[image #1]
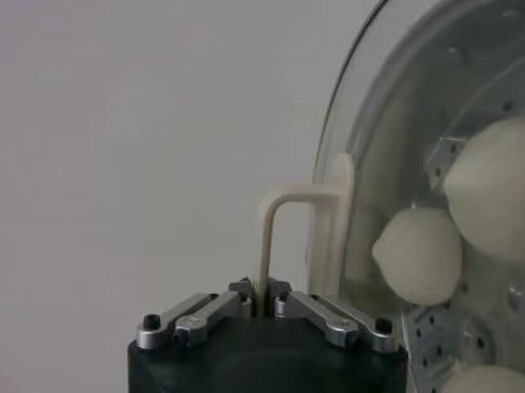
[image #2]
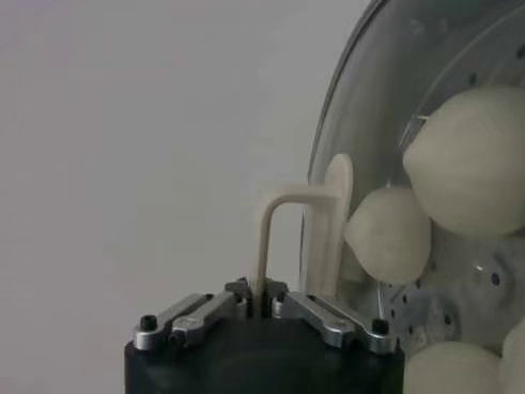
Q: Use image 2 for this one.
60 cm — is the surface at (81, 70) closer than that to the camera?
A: yes
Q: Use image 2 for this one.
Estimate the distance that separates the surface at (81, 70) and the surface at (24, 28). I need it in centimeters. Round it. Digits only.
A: 8
